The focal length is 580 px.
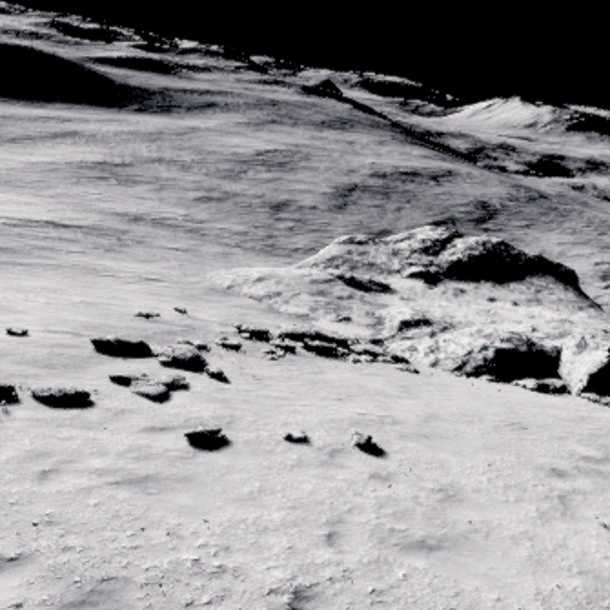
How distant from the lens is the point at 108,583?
654 cm

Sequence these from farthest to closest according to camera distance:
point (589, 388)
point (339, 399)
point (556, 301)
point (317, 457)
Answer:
point (556, 301) → point (589, 388) → point (339, 399) → point (317, 457)

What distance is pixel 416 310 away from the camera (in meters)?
31.3

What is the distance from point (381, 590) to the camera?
709 cm

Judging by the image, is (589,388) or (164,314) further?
(164,314)

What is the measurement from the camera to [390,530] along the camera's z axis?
846cm

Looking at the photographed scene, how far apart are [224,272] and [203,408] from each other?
73.6 feet

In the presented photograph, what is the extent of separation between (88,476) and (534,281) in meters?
37.8

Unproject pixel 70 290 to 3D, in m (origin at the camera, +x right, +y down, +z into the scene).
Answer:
(-9.21, -0.62, 23.36)

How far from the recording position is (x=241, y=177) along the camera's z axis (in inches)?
2915

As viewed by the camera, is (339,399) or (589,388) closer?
(339,399)

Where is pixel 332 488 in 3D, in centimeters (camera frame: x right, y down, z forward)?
(46, 292, 945)

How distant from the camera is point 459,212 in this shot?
244ft

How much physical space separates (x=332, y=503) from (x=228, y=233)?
41350mm

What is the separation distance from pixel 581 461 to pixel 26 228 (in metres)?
33.1

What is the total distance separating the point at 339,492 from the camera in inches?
369

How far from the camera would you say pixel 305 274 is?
33164 millimetres

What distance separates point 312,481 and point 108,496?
3.13 meters

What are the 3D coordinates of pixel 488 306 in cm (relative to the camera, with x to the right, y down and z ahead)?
(1070, 6, 3339)

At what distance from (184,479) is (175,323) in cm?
1277

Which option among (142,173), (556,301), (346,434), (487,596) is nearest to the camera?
(487,596)

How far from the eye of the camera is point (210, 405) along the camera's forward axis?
12516mm

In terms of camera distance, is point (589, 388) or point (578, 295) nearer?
point (589, 388)
